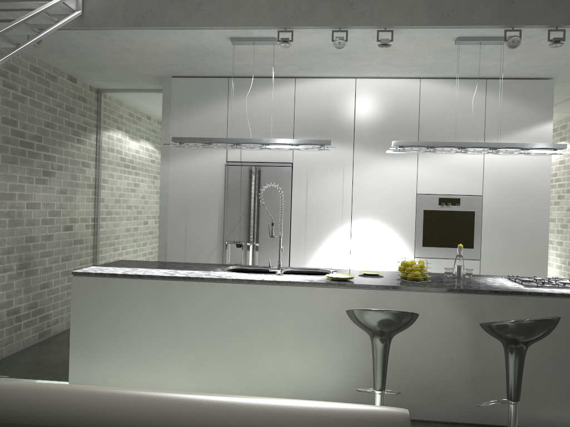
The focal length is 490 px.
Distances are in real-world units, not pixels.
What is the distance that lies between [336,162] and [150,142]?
250 cm

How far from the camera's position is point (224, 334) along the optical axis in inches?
145

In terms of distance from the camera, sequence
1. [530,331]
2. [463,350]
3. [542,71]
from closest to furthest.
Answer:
1. [530,331]
2. [463,350]
3. [542,71]

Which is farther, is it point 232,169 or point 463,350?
point 232,169

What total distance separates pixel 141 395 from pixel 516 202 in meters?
4.56

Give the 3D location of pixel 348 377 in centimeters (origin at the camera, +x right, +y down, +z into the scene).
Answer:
(47, 120, 360)

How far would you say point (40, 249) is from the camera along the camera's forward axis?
5.27 meters

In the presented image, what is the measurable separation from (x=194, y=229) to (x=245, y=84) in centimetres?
174

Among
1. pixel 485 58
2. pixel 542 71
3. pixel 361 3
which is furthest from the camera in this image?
pixel 542 71

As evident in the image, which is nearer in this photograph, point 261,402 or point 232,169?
point 261,402

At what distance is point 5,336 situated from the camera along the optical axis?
4742 mm

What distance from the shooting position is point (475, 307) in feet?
11.5

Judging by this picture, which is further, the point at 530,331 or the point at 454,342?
the point at 454,342

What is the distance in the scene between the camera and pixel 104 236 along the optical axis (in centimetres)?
643

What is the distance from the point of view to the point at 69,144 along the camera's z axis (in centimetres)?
578

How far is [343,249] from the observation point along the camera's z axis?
5.49m

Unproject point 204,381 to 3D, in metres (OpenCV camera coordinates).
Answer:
(-0.61, 1.26, 3.71)

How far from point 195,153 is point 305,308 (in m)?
2.71

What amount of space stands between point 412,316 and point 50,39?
3.98 metres

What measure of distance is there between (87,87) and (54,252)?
210 centimetres

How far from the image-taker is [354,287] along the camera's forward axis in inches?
142

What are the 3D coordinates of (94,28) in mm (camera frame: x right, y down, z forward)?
(-1622, -1575, 4200)

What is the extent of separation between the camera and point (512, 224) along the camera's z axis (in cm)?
532
